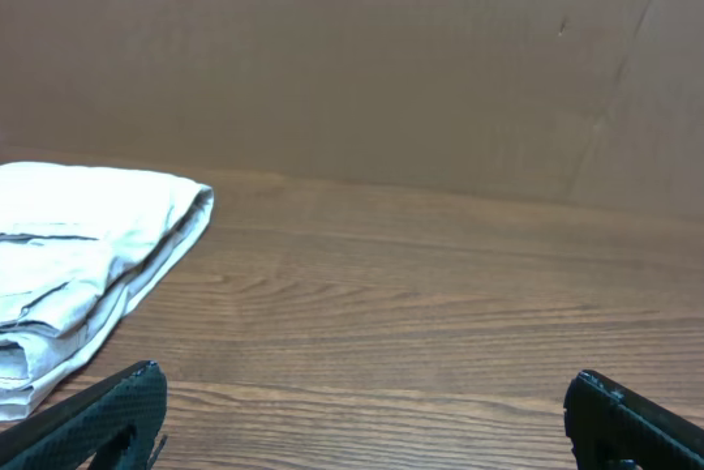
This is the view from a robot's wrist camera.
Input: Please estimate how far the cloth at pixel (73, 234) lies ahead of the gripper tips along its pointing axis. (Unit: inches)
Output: Looks like 9.2 inches.
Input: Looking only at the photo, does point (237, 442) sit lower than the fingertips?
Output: Yes.
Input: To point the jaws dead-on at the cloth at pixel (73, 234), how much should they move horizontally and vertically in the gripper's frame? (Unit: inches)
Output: The gripper should go 9.4 inches left and 3.0 inches down.
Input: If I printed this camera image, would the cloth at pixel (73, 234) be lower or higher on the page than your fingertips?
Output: The cloth at pixel (73, 234) is higher in the camera image.
